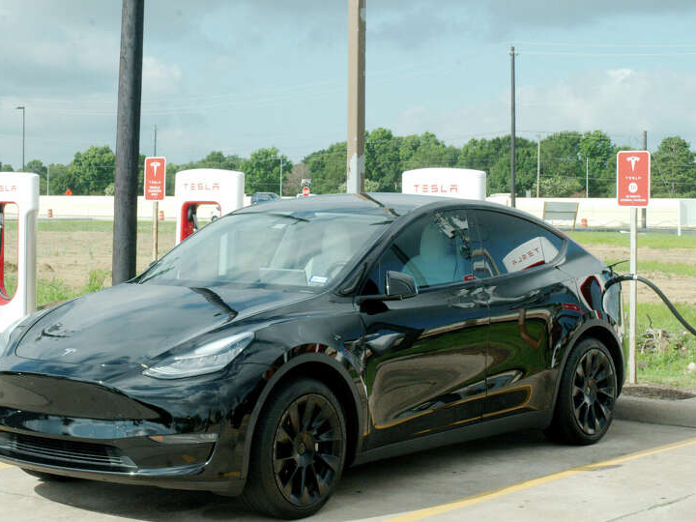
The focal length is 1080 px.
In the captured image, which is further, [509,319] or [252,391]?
[509,319]

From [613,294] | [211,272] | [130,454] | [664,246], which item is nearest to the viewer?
[130,454]

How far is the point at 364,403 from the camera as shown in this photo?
5.66 metres

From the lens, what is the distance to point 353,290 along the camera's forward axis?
587 centimetres

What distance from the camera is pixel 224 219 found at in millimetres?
7108

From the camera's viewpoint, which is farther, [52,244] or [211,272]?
[52,244]

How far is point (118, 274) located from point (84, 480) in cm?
571

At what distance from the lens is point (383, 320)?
5.87m

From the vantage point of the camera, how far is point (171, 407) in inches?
196

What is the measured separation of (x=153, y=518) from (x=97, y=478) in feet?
1.51

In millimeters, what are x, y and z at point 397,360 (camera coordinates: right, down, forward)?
(272, 541, 5877)

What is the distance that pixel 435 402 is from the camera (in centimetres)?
613

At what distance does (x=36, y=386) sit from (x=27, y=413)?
15cm

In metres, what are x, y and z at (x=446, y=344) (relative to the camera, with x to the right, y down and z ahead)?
(0.57, 0.48, 6.19)

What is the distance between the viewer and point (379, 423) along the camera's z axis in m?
5.78

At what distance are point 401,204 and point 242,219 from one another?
103 centimetres

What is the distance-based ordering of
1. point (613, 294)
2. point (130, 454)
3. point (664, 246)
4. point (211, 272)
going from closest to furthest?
point (130, 454), point (211, 272), point (613, 294), point (664, 246)

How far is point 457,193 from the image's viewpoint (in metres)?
10.5

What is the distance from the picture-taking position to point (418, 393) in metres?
6.01

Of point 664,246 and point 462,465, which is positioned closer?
point 462,465

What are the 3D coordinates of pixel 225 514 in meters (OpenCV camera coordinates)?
(-0.62, 1.29, 5.49)

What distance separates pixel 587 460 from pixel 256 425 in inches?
106

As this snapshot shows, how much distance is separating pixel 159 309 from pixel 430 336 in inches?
60.2
